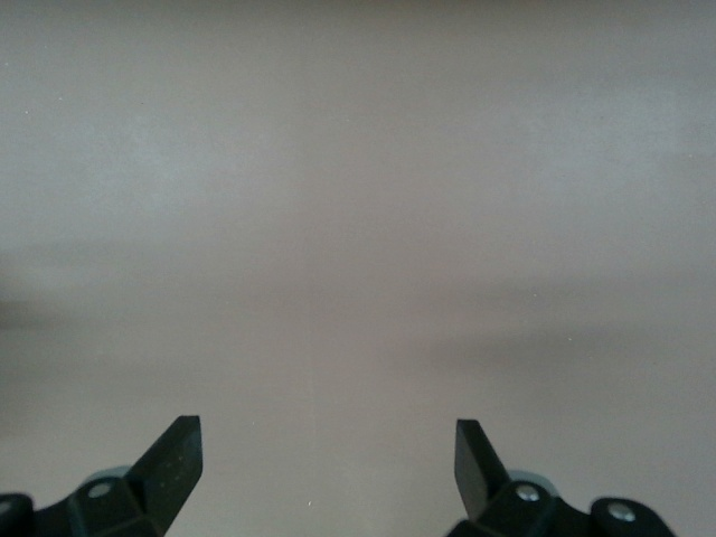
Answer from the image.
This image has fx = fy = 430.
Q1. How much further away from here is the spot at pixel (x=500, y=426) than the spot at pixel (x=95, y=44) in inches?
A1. About 3.3 inches.

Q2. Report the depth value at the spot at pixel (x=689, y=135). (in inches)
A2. About 21.4 inches.

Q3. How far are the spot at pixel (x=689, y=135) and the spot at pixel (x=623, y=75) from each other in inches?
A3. About 4.6 inches.

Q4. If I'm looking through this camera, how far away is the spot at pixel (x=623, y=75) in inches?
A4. About 20.9 inches.

